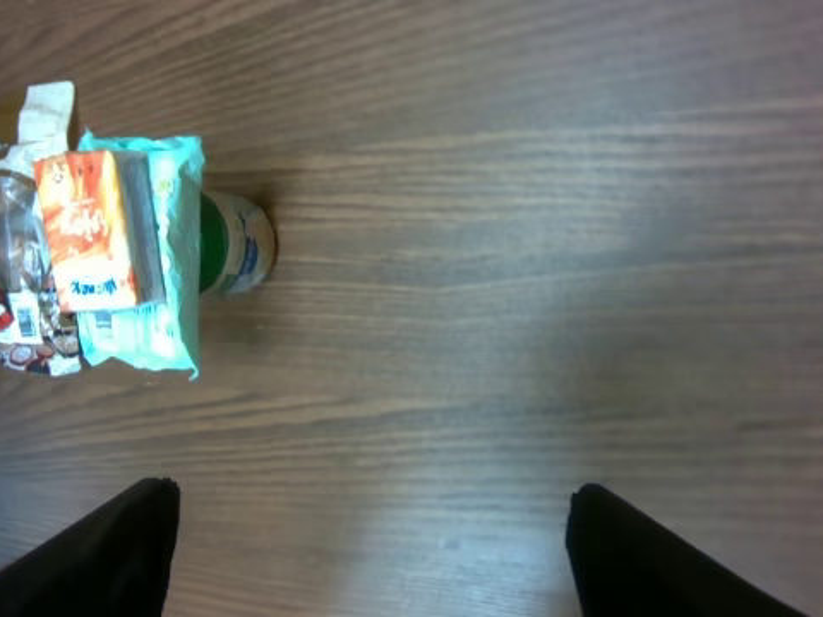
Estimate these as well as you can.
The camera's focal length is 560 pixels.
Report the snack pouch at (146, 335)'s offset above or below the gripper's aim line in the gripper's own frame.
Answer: 6.6 centimeters down
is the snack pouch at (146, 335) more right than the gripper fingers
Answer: No
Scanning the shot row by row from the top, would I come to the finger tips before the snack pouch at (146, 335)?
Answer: No
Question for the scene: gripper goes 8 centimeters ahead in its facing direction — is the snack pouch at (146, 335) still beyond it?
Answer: Yes
